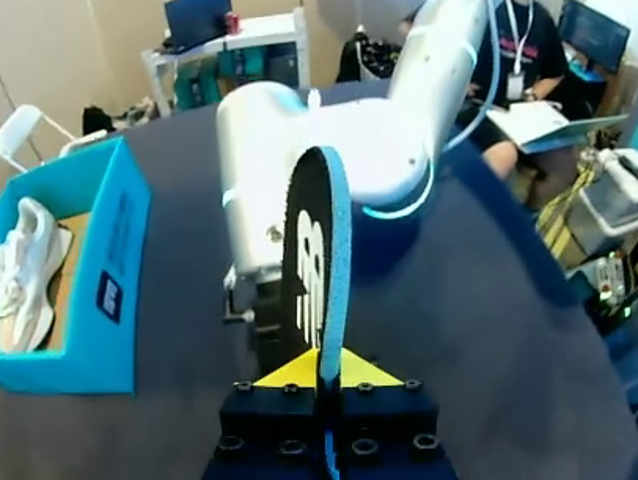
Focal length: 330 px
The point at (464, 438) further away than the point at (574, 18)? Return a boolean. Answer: false
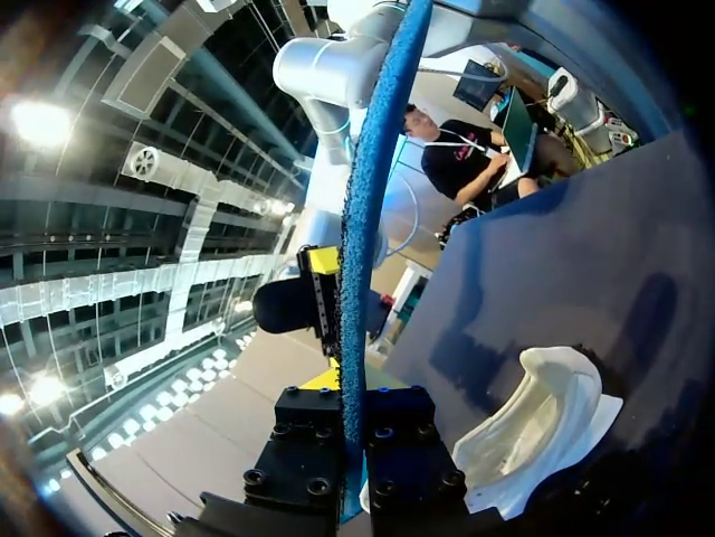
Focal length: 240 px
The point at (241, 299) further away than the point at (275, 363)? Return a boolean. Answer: true
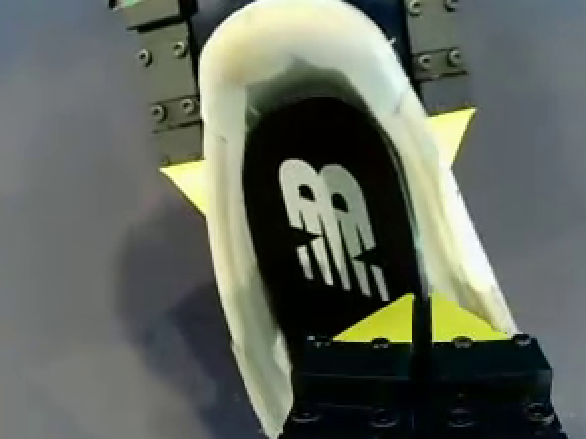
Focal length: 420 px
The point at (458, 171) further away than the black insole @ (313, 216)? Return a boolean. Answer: true
